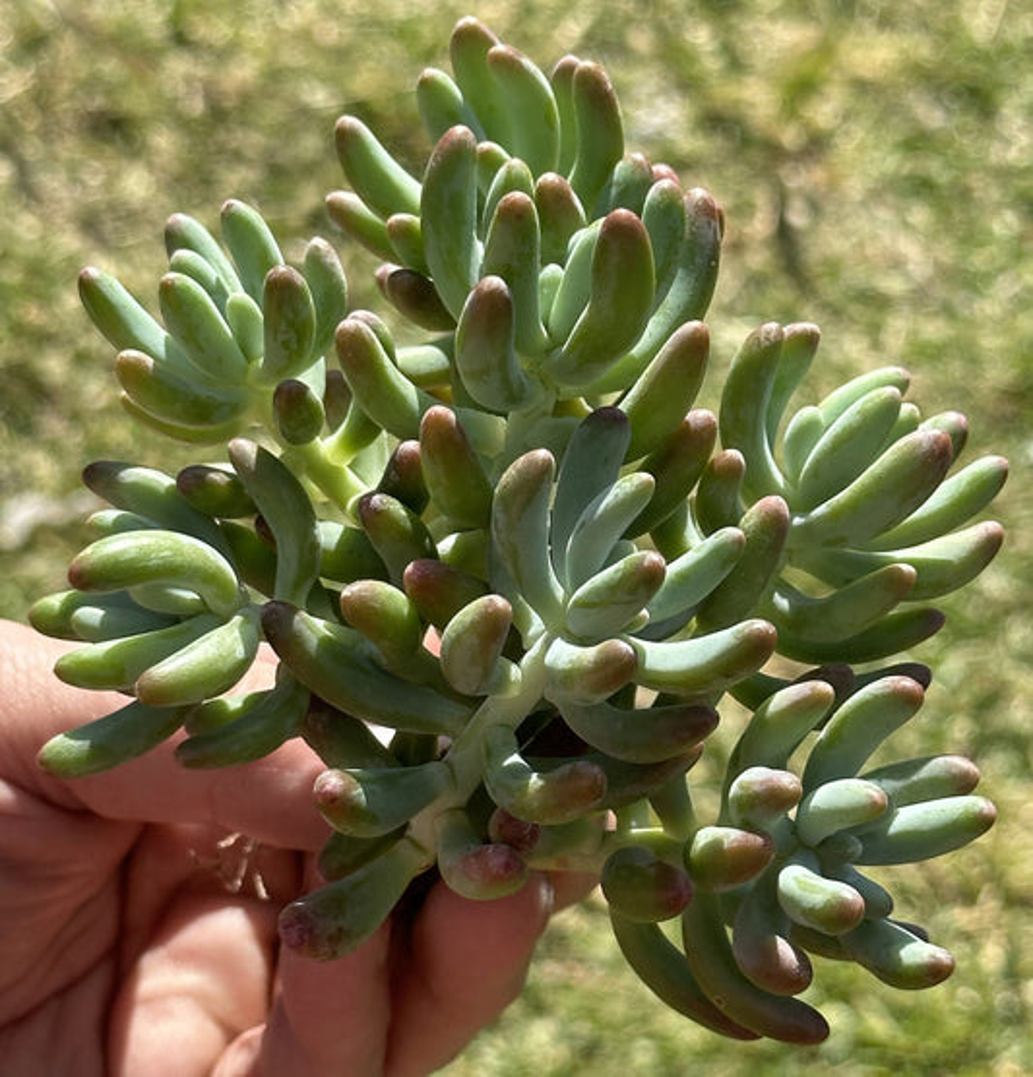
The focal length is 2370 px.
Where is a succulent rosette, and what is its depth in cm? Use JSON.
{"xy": [535, 554], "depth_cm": 22.9}
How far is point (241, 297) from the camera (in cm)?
25.4
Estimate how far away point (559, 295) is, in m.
0.241
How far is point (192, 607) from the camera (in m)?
0.244
